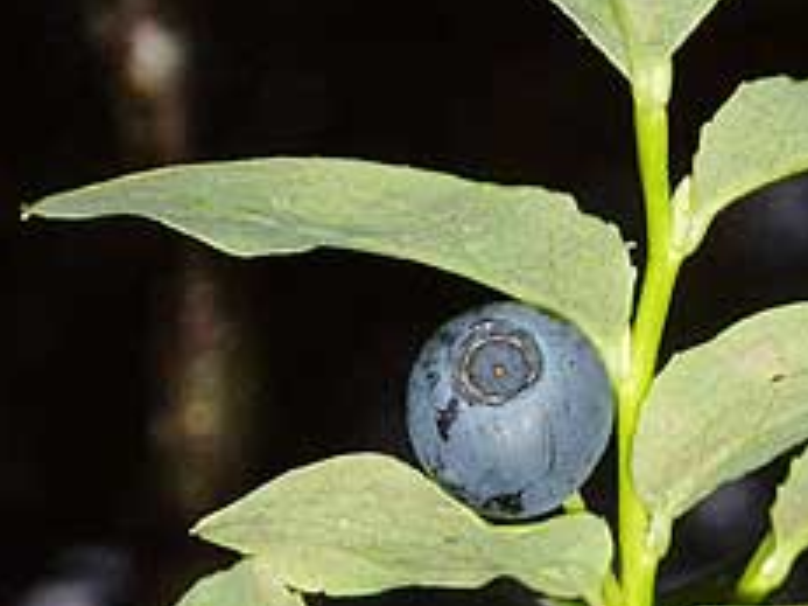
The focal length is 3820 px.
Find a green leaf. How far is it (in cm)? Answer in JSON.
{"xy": [386, 225], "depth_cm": 13.4}
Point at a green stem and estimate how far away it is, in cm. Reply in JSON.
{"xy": [627, 425], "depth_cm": 13.9}
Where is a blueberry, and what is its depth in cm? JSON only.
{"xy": [508, 408], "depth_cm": 15.0}
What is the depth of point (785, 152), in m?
0.14
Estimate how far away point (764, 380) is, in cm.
13.6
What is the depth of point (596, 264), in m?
0.14
